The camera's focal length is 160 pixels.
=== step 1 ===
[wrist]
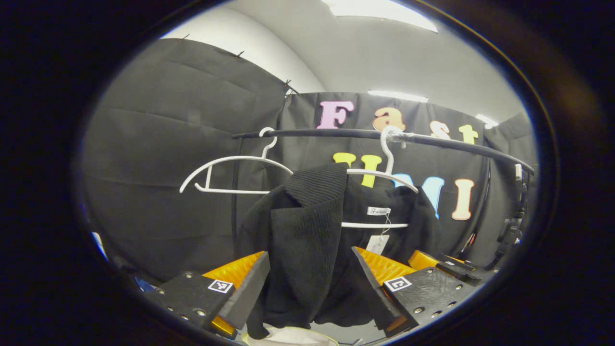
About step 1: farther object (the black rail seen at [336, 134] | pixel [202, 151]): Pixel [202, 151]
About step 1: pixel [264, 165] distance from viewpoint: 113.9 cm
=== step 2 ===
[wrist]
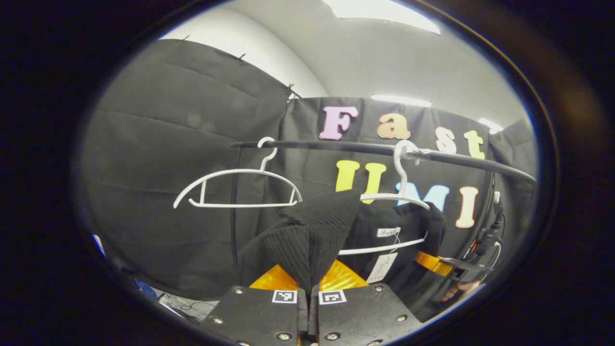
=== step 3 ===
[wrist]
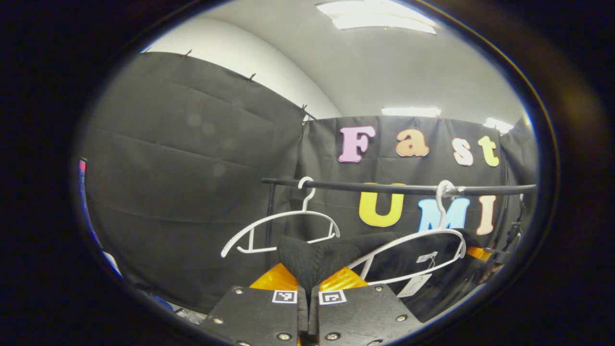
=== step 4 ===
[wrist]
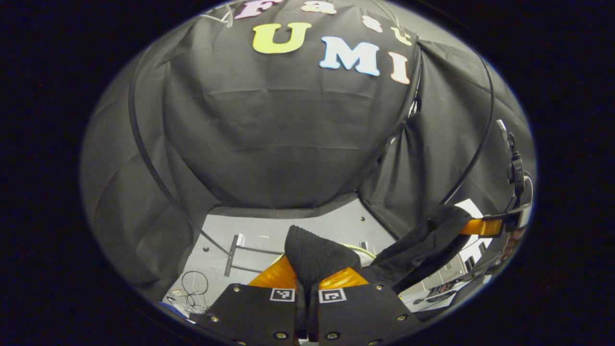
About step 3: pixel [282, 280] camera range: 7.8 cm
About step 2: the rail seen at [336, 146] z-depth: 25.7 cm
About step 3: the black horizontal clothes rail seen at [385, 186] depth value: 24.7 cm
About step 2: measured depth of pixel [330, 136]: 104.7 cm
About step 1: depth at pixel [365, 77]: 200.1 cm
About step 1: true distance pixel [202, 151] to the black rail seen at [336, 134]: 79.9 cm
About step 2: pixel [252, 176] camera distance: 102.4 cm
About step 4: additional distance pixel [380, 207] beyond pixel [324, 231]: 18.7 cm
